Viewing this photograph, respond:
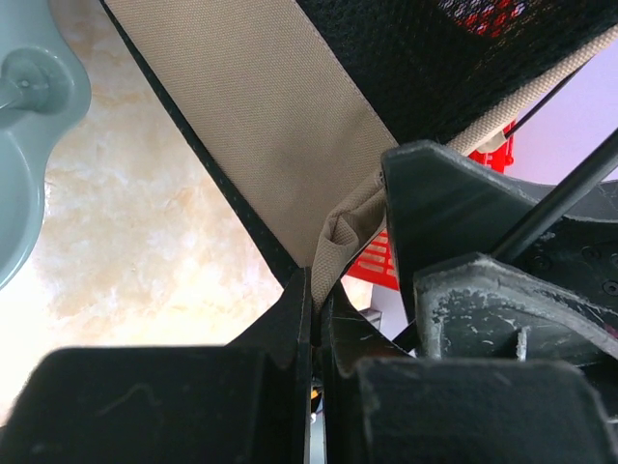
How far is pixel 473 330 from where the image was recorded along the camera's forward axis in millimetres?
84

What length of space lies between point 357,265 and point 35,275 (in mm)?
425

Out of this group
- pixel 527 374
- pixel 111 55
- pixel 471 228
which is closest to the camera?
pixel 527 374

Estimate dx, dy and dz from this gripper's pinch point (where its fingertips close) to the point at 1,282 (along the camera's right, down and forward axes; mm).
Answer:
(-174, 9, 58)

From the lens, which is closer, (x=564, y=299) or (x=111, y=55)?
(x=564, y=299)

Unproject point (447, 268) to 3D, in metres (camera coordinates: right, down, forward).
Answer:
(0.027, 0.007, 0.075)

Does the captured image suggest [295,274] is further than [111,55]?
No

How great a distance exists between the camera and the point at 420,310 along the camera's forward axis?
3.10 inches

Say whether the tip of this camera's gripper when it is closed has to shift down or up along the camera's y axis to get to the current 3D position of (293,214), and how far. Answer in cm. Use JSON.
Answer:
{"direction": "up", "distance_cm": 2.7}

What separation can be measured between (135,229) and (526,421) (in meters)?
0.348

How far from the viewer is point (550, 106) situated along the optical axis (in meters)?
0.755

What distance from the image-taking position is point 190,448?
2.9 centimetres

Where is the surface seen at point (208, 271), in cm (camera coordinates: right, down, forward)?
(-11.6, 4.2, 41.2)

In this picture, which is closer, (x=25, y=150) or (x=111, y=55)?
(x=25, y=150)

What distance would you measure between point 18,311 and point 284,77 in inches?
9.89

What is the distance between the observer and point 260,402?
0.118 ft

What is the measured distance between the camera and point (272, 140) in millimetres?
158

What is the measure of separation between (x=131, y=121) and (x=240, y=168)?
0.205 m

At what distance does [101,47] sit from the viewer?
0.287 metres

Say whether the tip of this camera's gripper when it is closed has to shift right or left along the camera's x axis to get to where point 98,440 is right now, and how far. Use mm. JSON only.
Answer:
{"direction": "left", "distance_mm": 18}

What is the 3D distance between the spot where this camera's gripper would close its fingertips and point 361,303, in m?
0.682

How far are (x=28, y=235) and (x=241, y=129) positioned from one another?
5.97 inches

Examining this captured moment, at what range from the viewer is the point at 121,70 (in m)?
0.303

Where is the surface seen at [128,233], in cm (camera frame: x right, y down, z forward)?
(-16.0, 0.1, 32.5)

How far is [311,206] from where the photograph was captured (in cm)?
15.3

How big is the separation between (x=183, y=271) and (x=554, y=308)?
0.354 metres

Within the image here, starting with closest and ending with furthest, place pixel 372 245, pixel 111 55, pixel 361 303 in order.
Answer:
pixel 111 55
pixel 372 245
pixel 361 303
